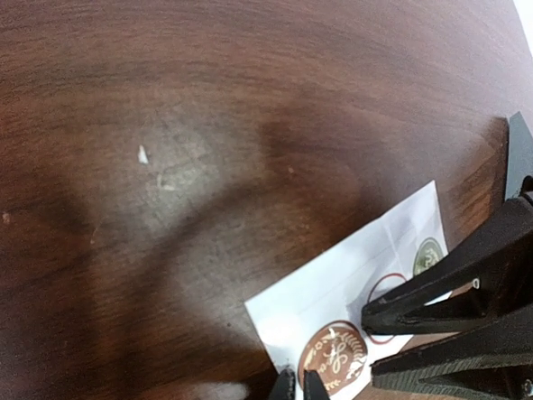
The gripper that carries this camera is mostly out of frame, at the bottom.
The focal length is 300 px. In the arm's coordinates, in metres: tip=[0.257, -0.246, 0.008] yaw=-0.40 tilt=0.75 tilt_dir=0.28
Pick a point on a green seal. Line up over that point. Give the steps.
Green seal: at (429, 254)
Going straight down, the gripper lands at: (291, 377)
Offset right in the image ~ 0.084 m
Offset up in the image ~ 0.039 m
Image right, in the arm's axes = (cos(yaw), sin(yaw)) = (cos(-0.40), sin(-0.40)) = (0.921, -0.389)
Image up, in the arm's axes = (-sin(yaw), cos(yaw)) = (0.389, 0.921)
Move = offset right * image right + offset up * image up = 0.084 * (0.921, -0.389) + 0.039 * (0.389, 0.921) = (0.093, 0.003) m
Target = tip + move = (0.257, -0.246) + (0.093, 0.003) = (0.350, -0.243) m
Distance to move = sqrt(0.093**2 + 0.003**2) = 0.093 m
Lined up before the move (within 0.02 m)? 0.093 >= 0.02, so no
